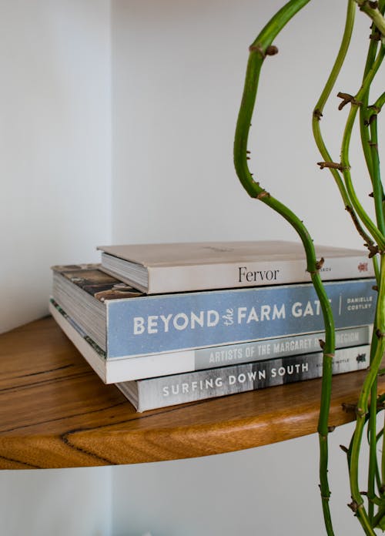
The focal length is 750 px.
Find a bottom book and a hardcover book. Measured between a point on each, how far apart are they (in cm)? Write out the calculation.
Bottom book: pixel (238, 379), depth ≈ 72.1 cm
Hardcover book: pixel (200, 311), depth ≈ 70.3 cm
Gap in the image plane ≈ 7.5 cm
Depth gap = 72.1 - 70.3 = 1.8 cm
Straight-line distance = √(gap in the image plane² + depth gap²) = √(7.5² + 1.8²) = 7.7 cm
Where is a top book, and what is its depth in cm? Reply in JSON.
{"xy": [225, 264], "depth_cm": 71.6}
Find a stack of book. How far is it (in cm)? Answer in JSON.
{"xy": [211, 316], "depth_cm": 70.9}
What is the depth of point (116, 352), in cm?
66.8
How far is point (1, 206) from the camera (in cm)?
96.7
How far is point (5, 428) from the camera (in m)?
0.628
